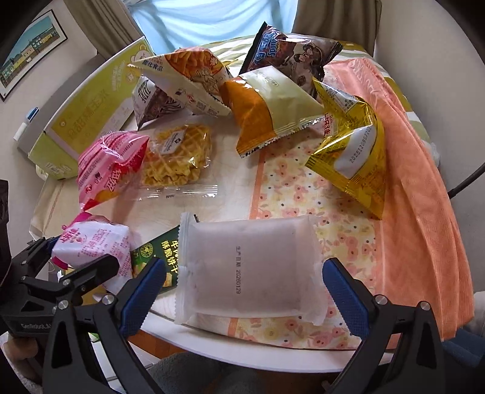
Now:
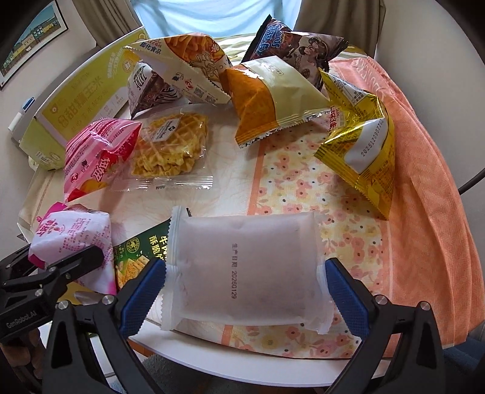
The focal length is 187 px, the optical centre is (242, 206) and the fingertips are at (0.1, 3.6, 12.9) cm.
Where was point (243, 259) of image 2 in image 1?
[246, 260]
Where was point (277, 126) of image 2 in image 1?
[275, 135]
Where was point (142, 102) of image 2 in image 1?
[148, 114]
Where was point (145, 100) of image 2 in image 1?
[150, 111]
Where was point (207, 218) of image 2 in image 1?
[213, 223]
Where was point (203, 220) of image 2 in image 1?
[209, 225]
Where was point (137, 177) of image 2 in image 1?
[148, 186]
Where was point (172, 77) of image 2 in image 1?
[175, 92]
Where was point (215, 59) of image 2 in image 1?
[214, 72]
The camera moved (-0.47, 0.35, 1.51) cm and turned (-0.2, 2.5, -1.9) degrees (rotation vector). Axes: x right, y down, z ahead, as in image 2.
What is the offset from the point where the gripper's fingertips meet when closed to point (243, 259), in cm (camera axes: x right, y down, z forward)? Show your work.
Same point in image 1: (246, 260)
Lens distortion: small
Without the rotation = (246, 260) rotated by (0.2, -2.5, 1.9) degrees = (236, 259)
Disparity in x = 236 - 243 = -7 px, too small to triangulate
Estimated depth ≈ 9.7 cm
Right of the camera ≈ 0.0 cm
Down from the camera ≈ 2.9 cm
From the fingertips = (right, down, depth) - fingertips = (0.0, 2.9, 9.7) - (0.1, 3.6, 12.9) = (-0.1, -0.7, -3.2) cm
Between the fingers? maybe
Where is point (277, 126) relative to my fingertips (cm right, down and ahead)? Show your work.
Same point in image 1: (275, 135)
Lens distortion: too large to triangulate
Estimated depth ≈ 14.3 cm
Right of the camera ≈ 2.9 cm
Down from the camera ≈ -6.6 cm
From the fingertips = (right, down, depth) - fingertips = (2.9, -6.6, 14.3) - (0.1, 3.6, 12.9) = (2.8, -10.2, 1.4) cm
Between the fingers? no
